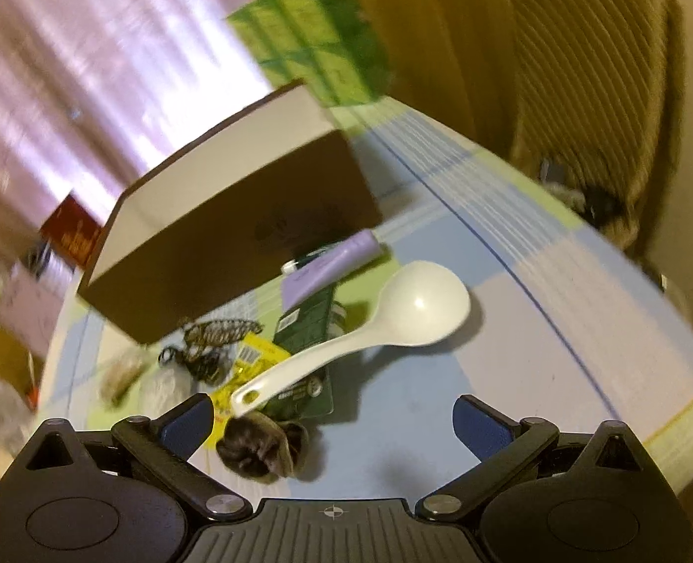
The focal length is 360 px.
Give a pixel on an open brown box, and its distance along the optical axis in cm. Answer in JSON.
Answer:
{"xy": [234, 243], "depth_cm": 35.5}

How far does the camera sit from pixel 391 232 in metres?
0.371

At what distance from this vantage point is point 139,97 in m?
1.270

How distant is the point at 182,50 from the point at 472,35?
3.689ft

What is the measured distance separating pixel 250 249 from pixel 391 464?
0.244 metres

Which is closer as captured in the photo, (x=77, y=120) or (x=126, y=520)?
(x=126, y=520)

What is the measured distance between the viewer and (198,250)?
13.68 inches

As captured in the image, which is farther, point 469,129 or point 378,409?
point 469,129

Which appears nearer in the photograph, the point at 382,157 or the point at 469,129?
the point at 382,157

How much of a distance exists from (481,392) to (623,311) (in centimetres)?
12.7

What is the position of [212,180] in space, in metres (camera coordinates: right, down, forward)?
(-0.211, -0.163, 0.547)

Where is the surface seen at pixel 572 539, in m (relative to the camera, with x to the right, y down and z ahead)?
(0.036, 0.039, 0.039)

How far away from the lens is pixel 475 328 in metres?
0.265

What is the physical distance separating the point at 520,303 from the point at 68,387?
628 mm

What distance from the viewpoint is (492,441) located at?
99 millimetres

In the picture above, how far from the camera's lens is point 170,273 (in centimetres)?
35.8

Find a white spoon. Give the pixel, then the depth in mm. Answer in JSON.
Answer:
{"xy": [368, 327], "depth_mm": 271}

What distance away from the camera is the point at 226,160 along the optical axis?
20.87 inches

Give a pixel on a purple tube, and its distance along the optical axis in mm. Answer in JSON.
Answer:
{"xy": [328, 268], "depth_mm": 343}

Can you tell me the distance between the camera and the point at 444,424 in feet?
0.748

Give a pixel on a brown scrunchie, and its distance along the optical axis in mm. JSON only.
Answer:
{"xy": [262, 449], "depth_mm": 220}
